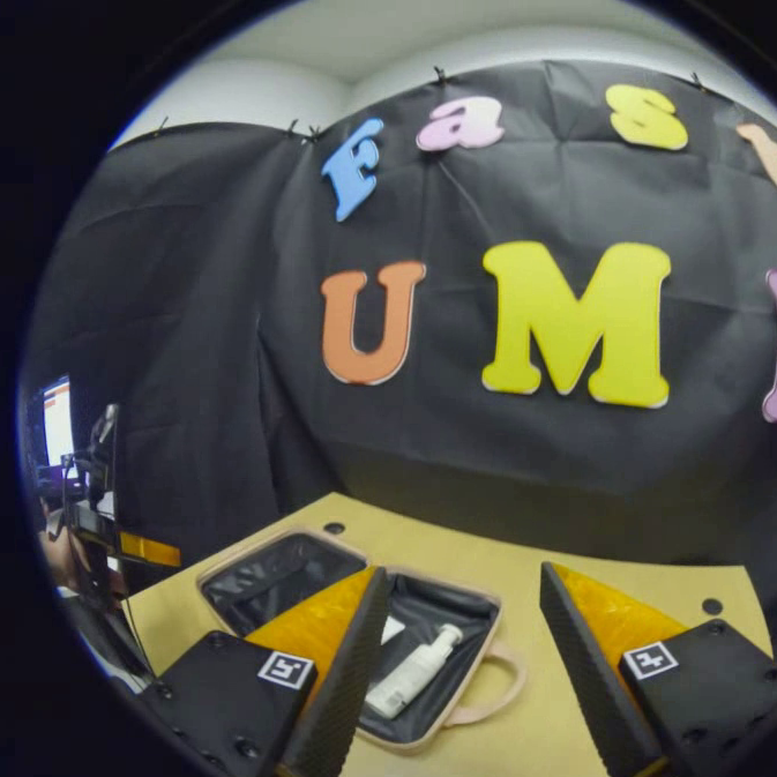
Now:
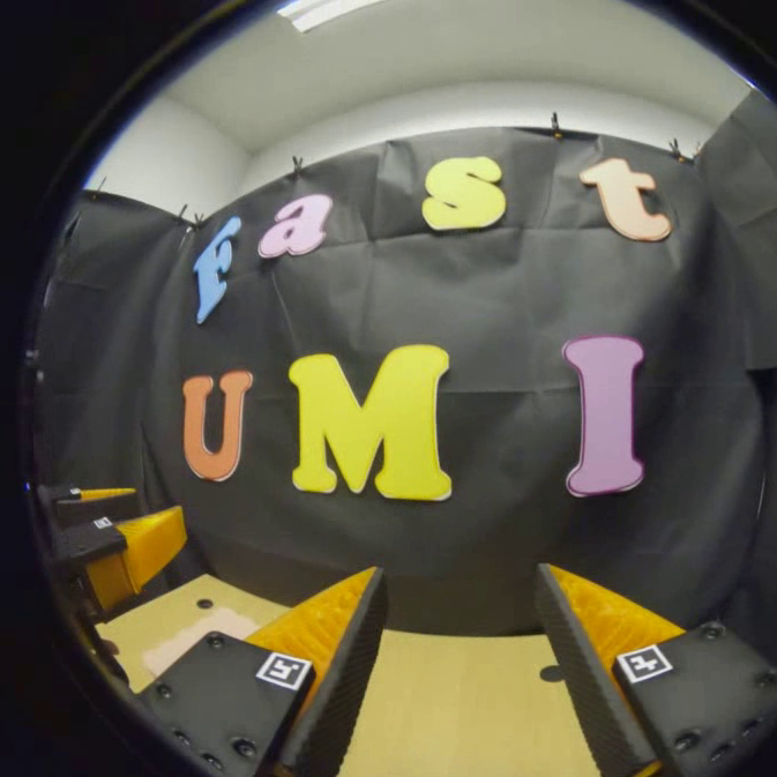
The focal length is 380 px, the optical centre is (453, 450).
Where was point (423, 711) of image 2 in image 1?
hidden
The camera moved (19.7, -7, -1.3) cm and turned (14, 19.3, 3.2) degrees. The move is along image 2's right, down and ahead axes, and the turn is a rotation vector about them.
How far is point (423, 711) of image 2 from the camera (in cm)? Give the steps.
Same point in image 1: hidden, so can't triangulate
Depth: about 51.2 cm
